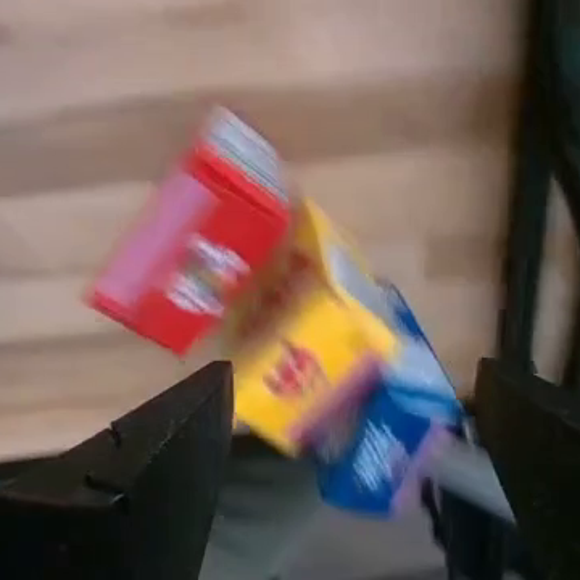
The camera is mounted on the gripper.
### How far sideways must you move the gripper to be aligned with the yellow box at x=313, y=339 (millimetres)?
10 mm left

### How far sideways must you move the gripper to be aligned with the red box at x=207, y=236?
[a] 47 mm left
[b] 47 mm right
a

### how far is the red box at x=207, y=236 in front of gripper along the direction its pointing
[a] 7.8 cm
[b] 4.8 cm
a

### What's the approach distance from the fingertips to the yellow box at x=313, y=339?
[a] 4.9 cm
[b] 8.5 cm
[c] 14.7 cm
b

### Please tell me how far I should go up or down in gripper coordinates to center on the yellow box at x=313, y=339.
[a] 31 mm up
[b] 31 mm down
b

